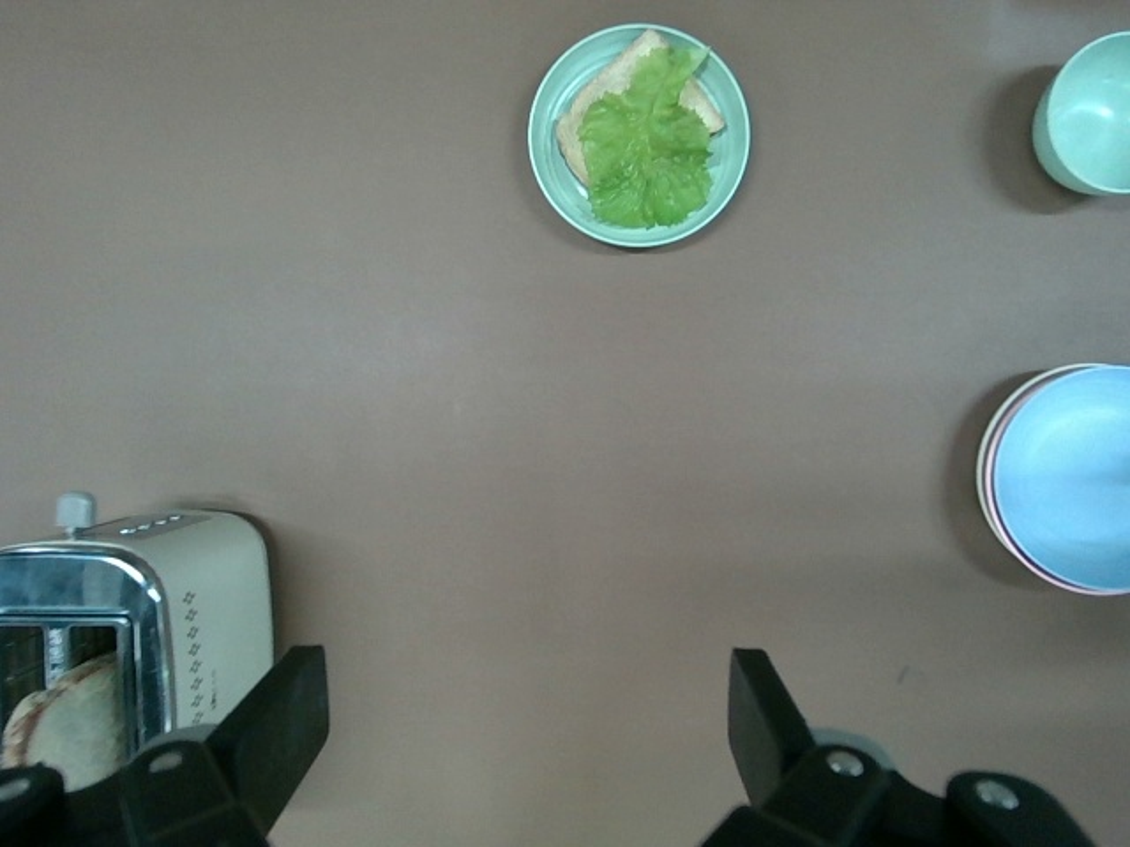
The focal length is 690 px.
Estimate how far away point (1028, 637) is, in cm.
64.7
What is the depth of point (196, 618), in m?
0.519
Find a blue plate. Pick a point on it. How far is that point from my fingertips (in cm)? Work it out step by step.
Where the fingertips would meet: at (527, 689), depth ~ 16.4 cm
Blue plate: at (1062, 463), depth ~ 62.1 cm
Forward = object depth - fingertip depth = 62.1 - 16.4 = 45.7 cm
Right of the fingertips ~ 46.0 cm
Down from the fingertips ~ -3.3 cm
Total distance = sqrt(forward**2 + right**2 + down**2) = sqrt(45.7**2 + 46.0**2 + (-3.3)**2) = 64.9 cm
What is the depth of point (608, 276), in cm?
63.8
